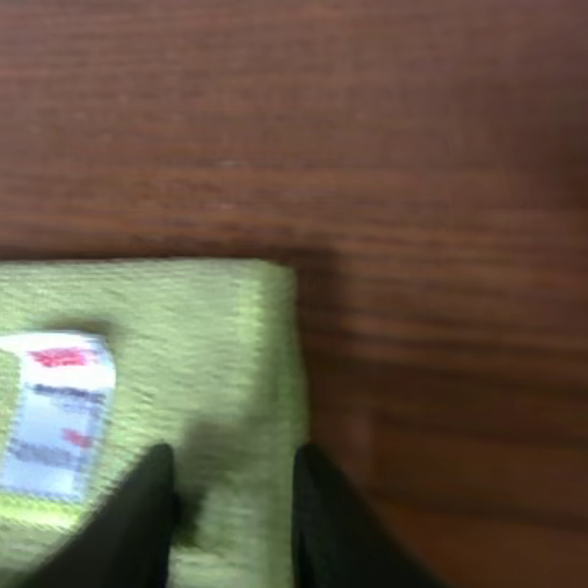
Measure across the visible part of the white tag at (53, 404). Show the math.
True size ≈ 3.4 cm
Edge pixels: (50, 332), (59, 498)
Size in the image = √((59 - 50)² + (498 - 332)²) = 166 px
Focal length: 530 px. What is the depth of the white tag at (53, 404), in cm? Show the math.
Depth = focal length · true size / size in the image = 530 · 3.4 / 166 = 10.9 cm
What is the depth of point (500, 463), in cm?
11.1
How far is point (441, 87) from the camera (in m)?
0.14
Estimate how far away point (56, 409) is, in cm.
11.1
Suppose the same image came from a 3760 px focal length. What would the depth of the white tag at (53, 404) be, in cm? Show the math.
Depth = focal length · true size / size in the image = 3760 · 3.4 / 166 = 77.0 cm
